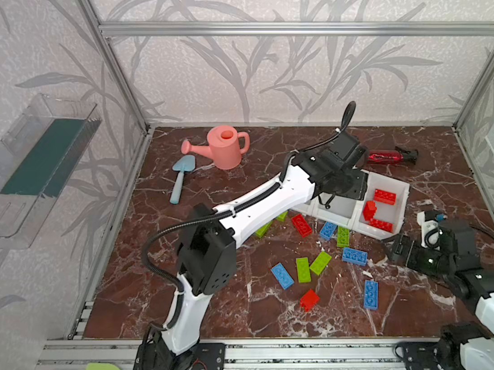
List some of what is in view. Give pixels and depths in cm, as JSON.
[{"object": "blue lego", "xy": [349, 255], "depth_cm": 89.9}, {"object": "red lego", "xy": [310, 298], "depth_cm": 82.1}, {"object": "red lego near bins", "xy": [299, 222], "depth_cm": 95.7}, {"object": "blue lego", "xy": [371, 289], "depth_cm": 83.6}, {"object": "pink watering can", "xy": [222, 140], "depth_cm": 103.6}, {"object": "blue lego under bins", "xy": [327, 231], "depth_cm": 94.2}]
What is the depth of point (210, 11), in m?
0.941
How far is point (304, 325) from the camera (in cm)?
80.2
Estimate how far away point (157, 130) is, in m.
1.224
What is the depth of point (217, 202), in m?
1.025
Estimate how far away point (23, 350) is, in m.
0.718
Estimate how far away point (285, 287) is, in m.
0.856
